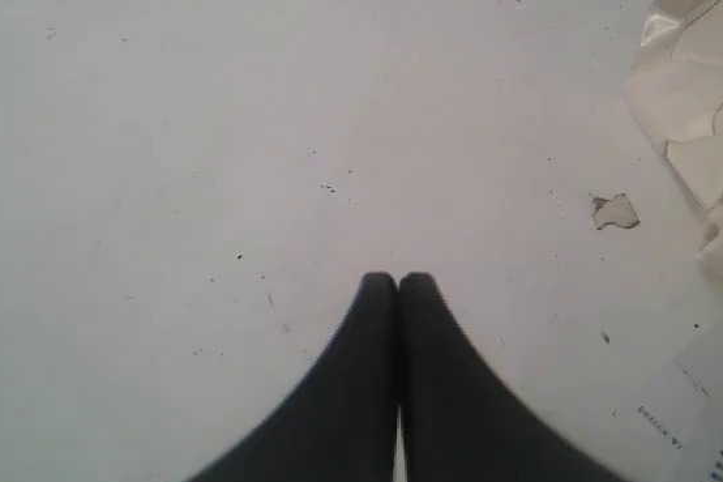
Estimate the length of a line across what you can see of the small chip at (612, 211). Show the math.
Real span: about 2.0 cm
Endpoints: (591, 211), (636, 211)
Span in pixels = 636 - 591 = 45 px
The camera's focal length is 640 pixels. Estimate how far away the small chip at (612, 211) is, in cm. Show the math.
Depth = focal length * real span / span in pixels = 640 * 2.0 / 45 = 28.4 cm
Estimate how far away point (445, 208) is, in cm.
30.4
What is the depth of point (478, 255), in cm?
28.3
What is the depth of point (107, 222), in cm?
31.2
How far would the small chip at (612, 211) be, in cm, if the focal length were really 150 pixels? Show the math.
Depth = focal length * real span / span in pixels = 150 * 2.0 / 45 = 6.7 cm
